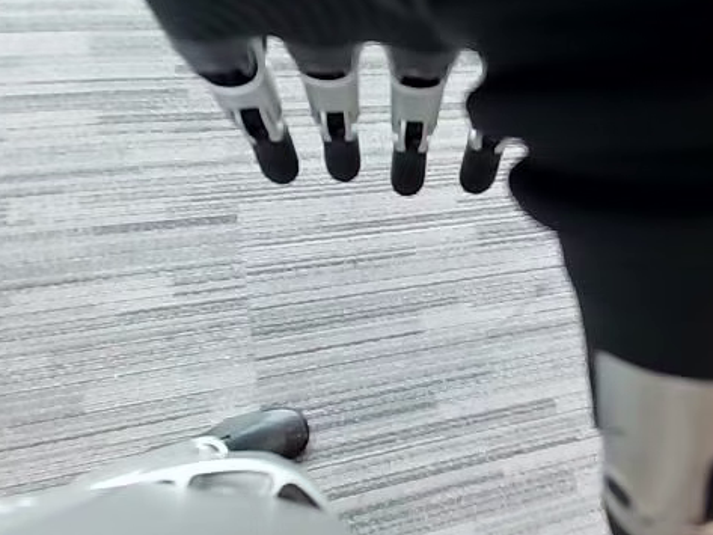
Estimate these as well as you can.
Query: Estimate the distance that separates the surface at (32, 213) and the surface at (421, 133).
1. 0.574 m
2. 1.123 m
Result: 1.
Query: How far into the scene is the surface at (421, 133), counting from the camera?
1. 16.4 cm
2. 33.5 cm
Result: 1.
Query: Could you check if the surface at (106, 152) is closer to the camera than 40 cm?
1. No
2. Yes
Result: 1.
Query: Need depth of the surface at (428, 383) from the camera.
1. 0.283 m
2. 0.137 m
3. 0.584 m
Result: 3.
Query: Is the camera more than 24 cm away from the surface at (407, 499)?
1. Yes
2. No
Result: 1.
